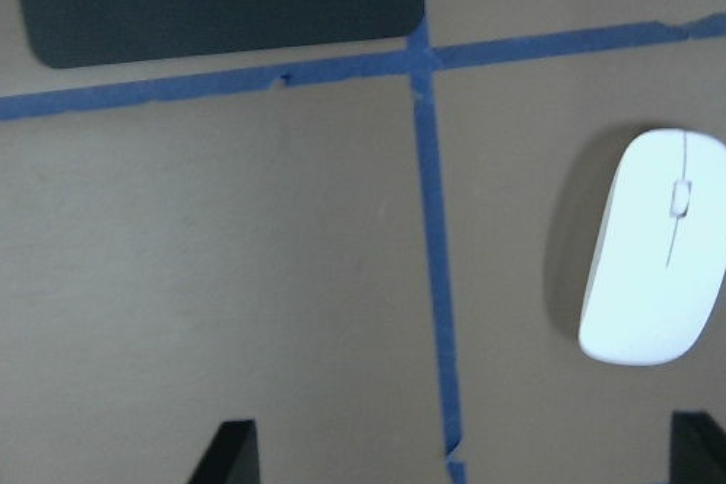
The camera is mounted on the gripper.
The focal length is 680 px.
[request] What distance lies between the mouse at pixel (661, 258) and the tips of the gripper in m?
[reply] 0.179 meters.
